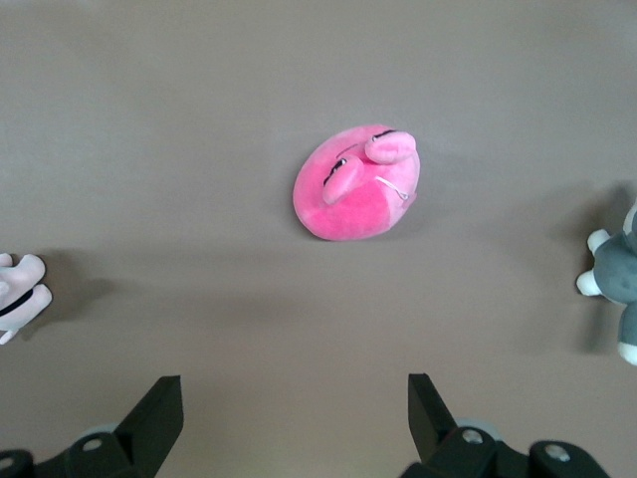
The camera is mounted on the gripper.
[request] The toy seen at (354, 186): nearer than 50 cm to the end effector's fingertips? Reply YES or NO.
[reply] YES
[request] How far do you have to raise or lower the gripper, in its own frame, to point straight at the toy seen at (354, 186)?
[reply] up by 8.9 cm
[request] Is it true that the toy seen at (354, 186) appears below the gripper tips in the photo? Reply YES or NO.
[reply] NO
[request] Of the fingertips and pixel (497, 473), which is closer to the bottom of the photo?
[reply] pixel (497, 473)
